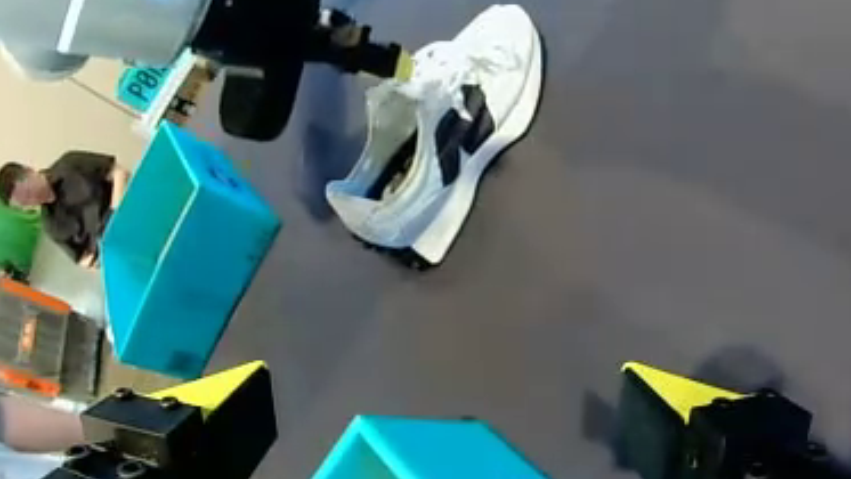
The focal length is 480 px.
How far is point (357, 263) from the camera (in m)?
0.536
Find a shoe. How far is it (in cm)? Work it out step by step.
Location: (439, 126)
Endpoints: (381, 84), (493, 159)
Apparent span = sqrt((493 - 381)^2 + (159 - 84)^2) = 135 px
True span: about 12.6 cm
Depth = focal length * true span / apparent span = 480 * 12.6 / 135 = 44.8 cm
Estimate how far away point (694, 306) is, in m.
0.316
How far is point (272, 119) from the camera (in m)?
0.308
